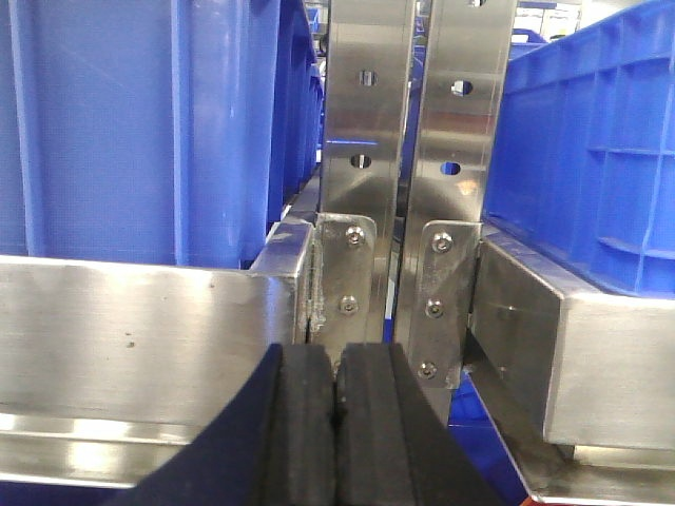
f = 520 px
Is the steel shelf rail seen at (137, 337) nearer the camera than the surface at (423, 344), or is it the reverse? The steel shelf rail seen at (137, 337).
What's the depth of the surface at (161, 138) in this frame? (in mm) 236 mm.
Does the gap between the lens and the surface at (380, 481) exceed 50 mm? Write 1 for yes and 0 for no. 1
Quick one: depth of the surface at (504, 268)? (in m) 0.315 m.
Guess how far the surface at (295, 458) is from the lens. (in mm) 77 mm.
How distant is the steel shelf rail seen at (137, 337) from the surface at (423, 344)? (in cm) 21.3 cm.
